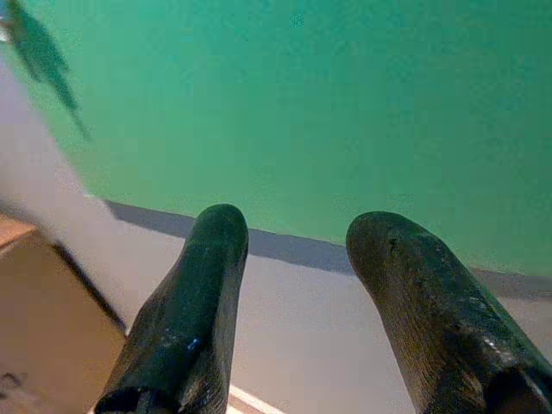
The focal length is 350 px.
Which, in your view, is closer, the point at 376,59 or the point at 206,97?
the point at 376,59

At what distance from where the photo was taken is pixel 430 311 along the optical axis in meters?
0.062

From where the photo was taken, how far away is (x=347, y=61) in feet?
0.614

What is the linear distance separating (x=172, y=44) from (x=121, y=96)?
0.096 meters

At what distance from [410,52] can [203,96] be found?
0.492 feet

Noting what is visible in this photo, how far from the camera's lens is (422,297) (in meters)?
0.065

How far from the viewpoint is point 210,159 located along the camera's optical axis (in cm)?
29.4

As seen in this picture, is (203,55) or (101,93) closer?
(203,55)

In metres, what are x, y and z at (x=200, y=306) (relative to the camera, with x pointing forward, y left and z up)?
(0.060, 0.012, -0.018)

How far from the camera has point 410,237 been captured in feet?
0.249

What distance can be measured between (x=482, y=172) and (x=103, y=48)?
0.300 meters

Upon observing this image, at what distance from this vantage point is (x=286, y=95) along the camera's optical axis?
219 mm

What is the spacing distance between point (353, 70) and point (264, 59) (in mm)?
58

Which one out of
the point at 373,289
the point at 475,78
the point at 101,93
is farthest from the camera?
the point at 101,93

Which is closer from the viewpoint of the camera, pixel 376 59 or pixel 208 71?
pixel 376 59

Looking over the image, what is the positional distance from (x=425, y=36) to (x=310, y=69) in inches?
2.53

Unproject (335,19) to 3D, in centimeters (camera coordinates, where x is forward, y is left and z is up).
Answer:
(17.8, -3.3, 9.7)

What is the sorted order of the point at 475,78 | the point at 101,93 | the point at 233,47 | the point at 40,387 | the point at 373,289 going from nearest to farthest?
1. the point at 373,289
2. the point at 475,78
3. the point at 233,47
4. the point at 101,93
5. the point at 40,387

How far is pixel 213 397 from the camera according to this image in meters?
0.062

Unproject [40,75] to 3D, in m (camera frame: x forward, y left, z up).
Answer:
(0.369, 0.248, 0.139)

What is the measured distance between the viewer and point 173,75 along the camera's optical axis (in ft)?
0.859

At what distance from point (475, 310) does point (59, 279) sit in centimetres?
95.7

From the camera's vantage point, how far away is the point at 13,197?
78.9 cm
